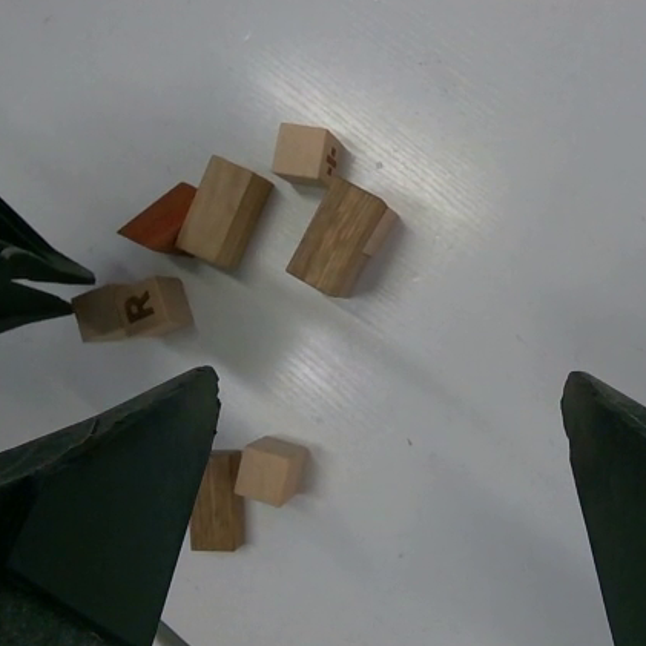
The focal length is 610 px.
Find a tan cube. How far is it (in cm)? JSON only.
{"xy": [272, 464], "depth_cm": 34.7}
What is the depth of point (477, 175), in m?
0.358
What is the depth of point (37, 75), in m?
0.413
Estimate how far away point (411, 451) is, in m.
0.362
